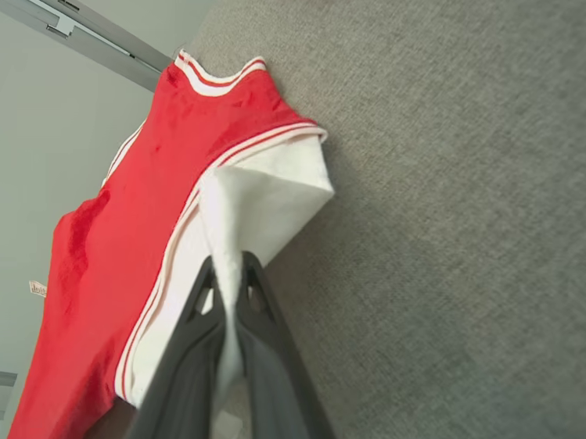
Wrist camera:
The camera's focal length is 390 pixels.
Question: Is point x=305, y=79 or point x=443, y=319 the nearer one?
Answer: Point x=443, y=319.

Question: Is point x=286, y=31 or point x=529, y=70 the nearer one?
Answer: Point x=529, y=70.

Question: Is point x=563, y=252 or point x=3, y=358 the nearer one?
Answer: Point x=563, y=252.

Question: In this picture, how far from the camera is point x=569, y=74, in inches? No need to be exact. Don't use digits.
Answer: Five inches.

